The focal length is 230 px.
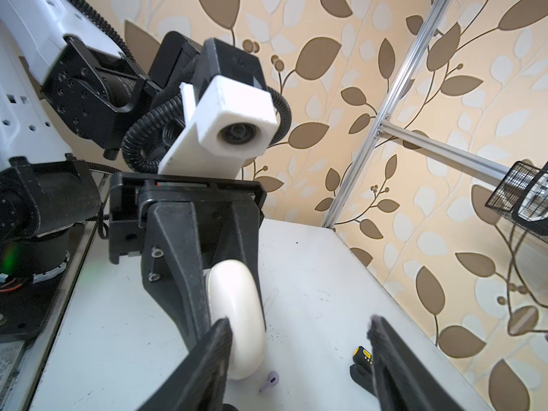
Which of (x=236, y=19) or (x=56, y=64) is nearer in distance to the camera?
(x=56, y=64)

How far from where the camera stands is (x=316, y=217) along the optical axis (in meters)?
0.945

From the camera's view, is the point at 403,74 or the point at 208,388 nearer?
the point at 208,388

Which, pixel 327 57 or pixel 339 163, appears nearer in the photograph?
pixel 327 57

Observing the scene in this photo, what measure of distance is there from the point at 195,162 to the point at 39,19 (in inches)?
9.04

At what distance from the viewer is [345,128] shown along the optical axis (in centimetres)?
79.1

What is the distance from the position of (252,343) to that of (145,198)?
0.314 ft

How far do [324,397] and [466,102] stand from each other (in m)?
0.757

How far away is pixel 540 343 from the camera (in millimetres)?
406

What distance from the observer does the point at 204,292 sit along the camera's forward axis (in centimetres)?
12.6

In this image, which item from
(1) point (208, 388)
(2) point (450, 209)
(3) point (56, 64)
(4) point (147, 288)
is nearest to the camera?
(1) point (208, 388)

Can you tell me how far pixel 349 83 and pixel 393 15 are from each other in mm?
225

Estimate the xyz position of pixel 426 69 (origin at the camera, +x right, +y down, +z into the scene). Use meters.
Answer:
(0.511, -0.428, 0.706)

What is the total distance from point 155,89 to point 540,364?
76.5 centimetres

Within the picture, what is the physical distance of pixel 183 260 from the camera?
0.424 ft

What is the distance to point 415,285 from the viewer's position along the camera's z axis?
63.0cm

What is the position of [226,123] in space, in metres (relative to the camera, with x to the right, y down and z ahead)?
(-0.020, -0.035, 0.106)

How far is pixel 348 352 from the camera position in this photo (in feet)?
1.402

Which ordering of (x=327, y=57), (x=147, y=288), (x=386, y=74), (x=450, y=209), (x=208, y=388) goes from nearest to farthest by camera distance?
(x=208, y=388), (x=147, y=288), (x=450, y=209), (x=327, y=57), (x=386, y=74)

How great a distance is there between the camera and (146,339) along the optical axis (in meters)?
0.331

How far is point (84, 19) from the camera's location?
10.25 inches

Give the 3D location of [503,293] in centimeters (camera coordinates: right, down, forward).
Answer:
(51.5, 18.6, 46.3)

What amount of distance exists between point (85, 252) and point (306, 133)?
23.77 inches
